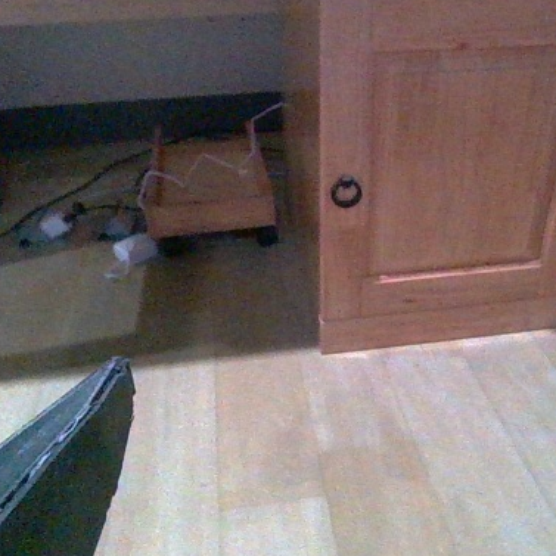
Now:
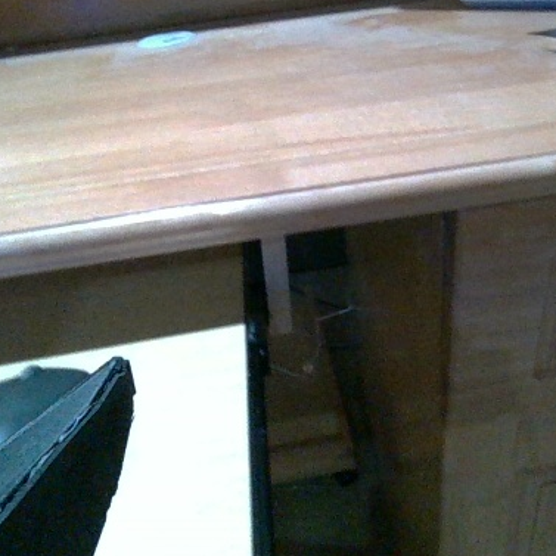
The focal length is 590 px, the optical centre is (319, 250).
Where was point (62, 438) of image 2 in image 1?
on the gripper
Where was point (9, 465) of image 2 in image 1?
on the gripper
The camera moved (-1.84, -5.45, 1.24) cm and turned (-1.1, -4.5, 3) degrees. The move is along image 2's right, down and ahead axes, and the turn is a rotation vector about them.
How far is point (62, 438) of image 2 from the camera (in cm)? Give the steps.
In image 1: it moves with the camera, so can't triangulate
Depth ≈ 7.8 cm
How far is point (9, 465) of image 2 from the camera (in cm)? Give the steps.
In image 1: it moves with the camera, so can't triangulate
Depth ≈ 7.3 cm
